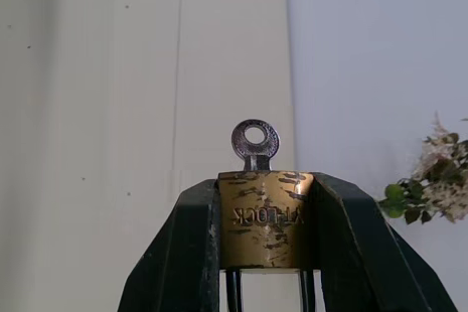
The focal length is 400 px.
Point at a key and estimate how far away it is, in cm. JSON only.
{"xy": [256, 142], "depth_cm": 11.0}
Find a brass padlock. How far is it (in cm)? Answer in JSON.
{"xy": [262, 219], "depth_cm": 9.1}
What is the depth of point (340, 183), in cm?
9.3
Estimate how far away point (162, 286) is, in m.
0.064
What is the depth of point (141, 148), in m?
0.295
